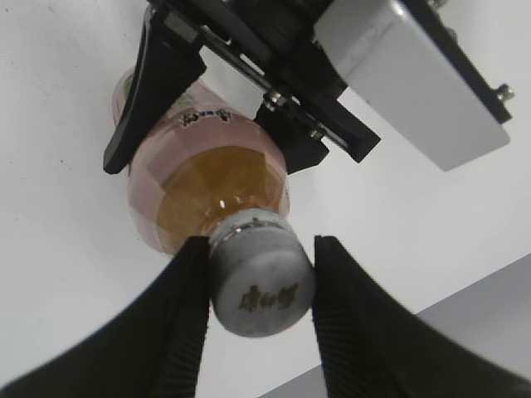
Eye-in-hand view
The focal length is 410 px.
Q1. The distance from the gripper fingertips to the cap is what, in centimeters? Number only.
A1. 1.4

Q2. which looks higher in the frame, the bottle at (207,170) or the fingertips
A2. the bottle at (207,170)

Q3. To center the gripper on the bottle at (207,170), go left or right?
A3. left

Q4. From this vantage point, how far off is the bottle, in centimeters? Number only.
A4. 13.6

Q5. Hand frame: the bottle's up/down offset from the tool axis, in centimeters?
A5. 2.1 up

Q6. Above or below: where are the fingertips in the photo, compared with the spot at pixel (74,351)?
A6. above

